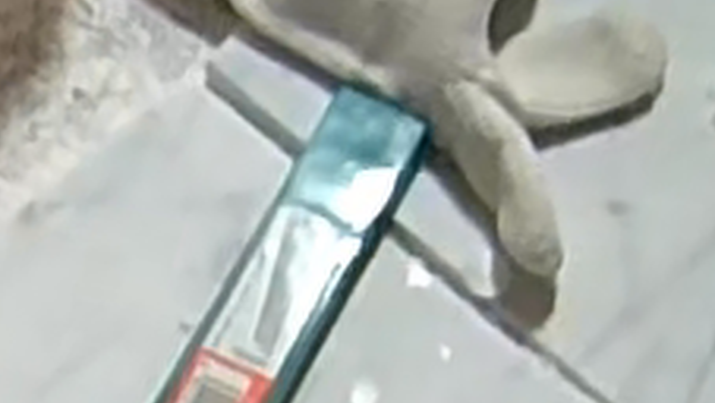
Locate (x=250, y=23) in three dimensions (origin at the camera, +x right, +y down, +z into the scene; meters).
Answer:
(-0.026, -0.044, 0.437)

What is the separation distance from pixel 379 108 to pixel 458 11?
31mm

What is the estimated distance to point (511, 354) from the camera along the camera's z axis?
40.4 cm

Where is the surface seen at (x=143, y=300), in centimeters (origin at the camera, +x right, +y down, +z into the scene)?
(-4.9, 2.3, 40.3)

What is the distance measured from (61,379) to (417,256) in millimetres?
87

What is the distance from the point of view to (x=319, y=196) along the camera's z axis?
0.41 metres

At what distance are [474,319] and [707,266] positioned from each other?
0.06 m

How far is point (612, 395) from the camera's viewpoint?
0.40 m

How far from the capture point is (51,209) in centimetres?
41.6

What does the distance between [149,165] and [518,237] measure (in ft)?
0.30

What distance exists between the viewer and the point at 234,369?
387 millimetres

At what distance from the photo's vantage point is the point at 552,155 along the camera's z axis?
0.43 m

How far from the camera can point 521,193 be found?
1.307 feet

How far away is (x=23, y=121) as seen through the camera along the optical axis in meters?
0.44

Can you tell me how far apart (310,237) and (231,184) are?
2.9 cm

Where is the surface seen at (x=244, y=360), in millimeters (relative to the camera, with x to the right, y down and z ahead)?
(-25, 35, 389)

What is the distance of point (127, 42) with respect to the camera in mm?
448

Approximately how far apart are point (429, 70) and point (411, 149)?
0.062 feet
